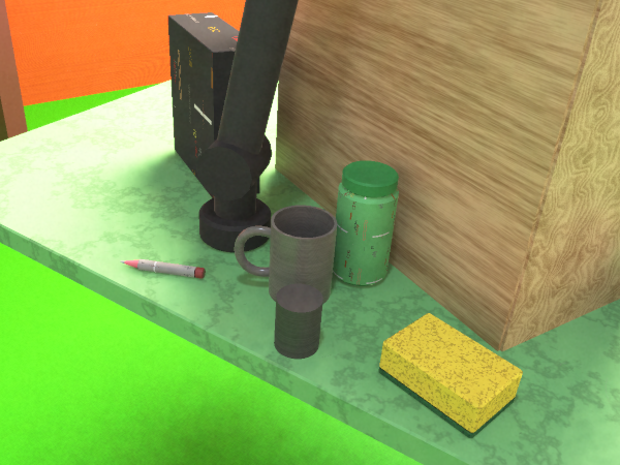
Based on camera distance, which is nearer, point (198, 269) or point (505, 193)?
point (505, 193)

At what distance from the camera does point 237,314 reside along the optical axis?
0.668 meters

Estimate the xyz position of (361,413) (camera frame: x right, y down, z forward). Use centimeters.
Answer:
(4.4, 15.7, 57.5)

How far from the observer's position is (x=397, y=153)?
705 millimetres

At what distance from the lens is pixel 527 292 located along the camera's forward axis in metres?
0.616

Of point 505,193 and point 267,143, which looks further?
point 267,143

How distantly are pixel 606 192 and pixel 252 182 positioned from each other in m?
0.349

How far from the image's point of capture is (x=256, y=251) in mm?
767

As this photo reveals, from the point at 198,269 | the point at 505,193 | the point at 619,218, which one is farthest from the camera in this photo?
the point at 198,269

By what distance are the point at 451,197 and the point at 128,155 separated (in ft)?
1.672

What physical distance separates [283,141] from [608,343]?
47.5cm

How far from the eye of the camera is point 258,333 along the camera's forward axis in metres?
0.646

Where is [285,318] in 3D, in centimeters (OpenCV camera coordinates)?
(-2.2, 7.8, 59.7)

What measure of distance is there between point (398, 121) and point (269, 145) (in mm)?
153

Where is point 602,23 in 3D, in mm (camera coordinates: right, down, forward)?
(212, -151, 485)

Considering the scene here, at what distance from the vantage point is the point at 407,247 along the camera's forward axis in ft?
2.390

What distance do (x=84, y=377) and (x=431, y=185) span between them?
4.620 ft

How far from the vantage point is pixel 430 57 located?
62.8 cm

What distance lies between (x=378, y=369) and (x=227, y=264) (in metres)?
0.221

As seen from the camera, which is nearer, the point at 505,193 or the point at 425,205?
the point at 505,193

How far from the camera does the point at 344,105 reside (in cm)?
76.6

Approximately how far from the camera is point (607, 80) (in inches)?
20.52

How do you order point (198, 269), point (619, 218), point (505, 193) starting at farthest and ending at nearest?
point (198, 269), point (619, 218), point (505, 193)
